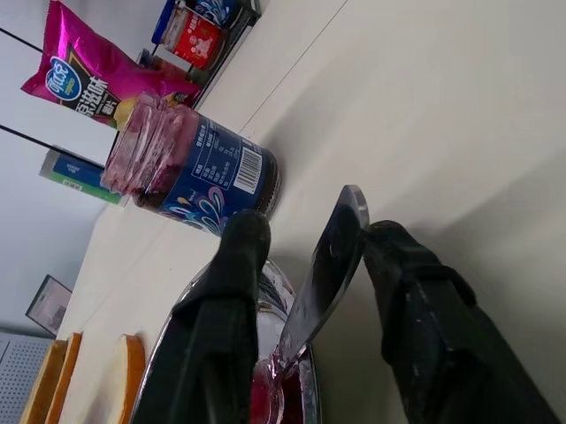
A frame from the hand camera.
<question>Compute the depth of the spot at pixel (x=532, y=302) in camera coordinates.</question>
<answer>Looks like 8.7 cm.</answer>
<question>What distance is the spot at pixel (x=114, y=54) from the camera at?</question>
<answer>Roughly 44.2 cm from the viewpoint.</answer>
<question>What is the depth value of the spot at pixel (x=232, y=275)?</question>
<answer>Close to 7.2 cm.</answer>
<question>The spot at pixel (x=420, y=41) and the spot at pixel (x=232, y=275): distance?</question>
<answer>Best guess: 14.7 cm.</answer>
<question>Farther one, the spot at pixel (x=510, y=114) or the spot at pixel (x=420, y=41)?</question>
<answer>That would be the spot at pixel (x=420, y=41).</answer>
<question>I'd like to know the distance between the spot at pixel (x=114, y=54) and the spot at pixel (x=408, y=391).</question>
<answer>Estimated: 50.1 cm.</answer>
<question>Tell me how far into the scene the spot at pixel (x=56, y=35) sits, measured from the camera.</question>
<answer>41.2 cm.</answer>
<question>How much distance lies between the spot at pixel (x=56, y=35) and the spot at pixel (x=532, y=302), point to point?</question>
<answer>About 51.9 cm.</answer>
